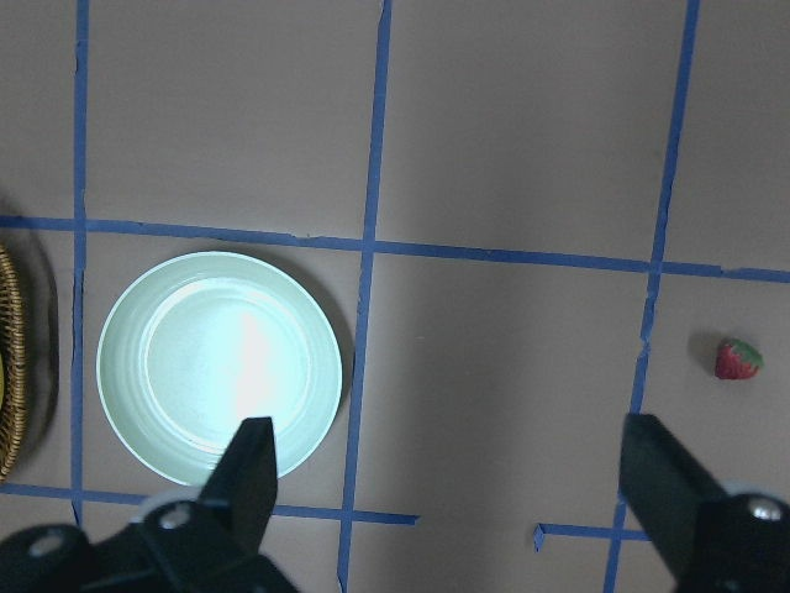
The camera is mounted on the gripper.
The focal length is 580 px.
Align with the pale mint plate at (220, 367): left or right? Return JSON.
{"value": "left"}
The pale mint plate at (220, 367): still ahead of the fingertips after they advance 20 centimetres in the direction they face? Return JSON.
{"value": true}
